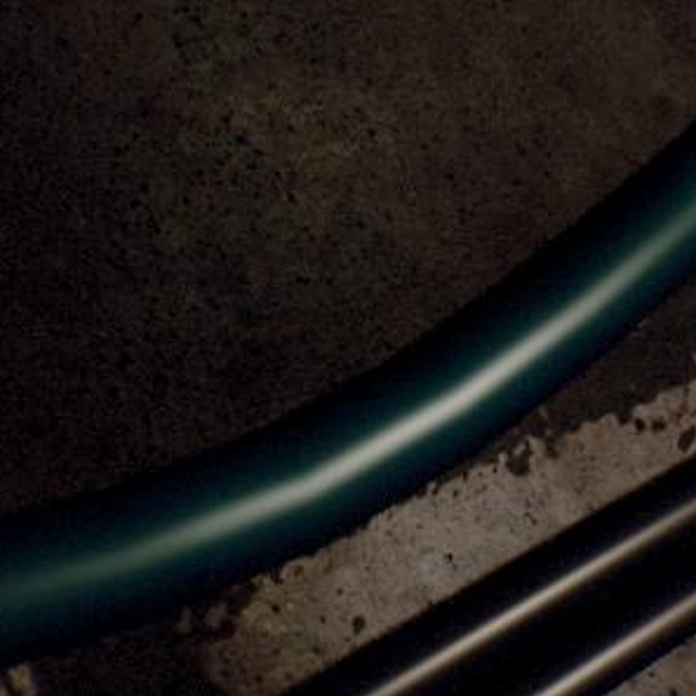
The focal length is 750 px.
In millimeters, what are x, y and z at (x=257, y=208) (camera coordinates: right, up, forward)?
(-111, 178, 933)

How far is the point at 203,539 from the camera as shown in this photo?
78cm

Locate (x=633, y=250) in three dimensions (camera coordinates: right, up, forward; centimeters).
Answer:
(35, 12, 88)

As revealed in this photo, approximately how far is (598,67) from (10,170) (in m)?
0.79

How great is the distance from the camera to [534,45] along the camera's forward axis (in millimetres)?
998

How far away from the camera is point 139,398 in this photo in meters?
0.92

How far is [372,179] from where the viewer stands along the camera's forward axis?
0.96m

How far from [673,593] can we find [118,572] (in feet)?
2.11

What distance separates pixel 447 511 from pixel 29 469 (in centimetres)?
49

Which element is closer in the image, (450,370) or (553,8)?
(450,370)

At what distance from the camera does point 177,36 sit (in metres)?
0.89

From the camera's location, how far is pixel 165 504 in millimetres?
797

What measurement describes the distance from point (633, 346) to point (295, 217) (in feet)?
1.66

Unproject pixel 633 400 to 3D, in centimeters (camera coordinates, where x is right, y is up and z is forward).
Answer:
(40, -7, 104)

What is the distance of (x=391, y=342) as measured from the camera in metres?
0.97

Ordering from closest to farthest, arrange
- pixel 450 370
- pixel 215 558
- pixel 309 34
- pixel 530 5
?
pixel 215 558
pixel 450 370
pixel 309 34
pixel 530 5

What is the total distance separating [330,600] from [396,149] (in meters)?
0.56

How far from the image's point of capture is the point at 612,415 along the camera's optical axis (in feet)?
3.40

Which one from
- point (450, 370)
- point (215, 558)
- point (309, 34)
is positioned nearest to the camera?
point (215, 558)

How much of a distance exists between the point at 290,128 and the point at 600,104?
18.0 inches

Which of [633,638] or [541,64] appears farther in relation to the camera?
[541,64]

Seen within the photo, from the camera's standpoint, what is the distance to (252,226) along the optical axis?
3.06 ft

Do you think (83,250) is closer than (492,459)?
Yes
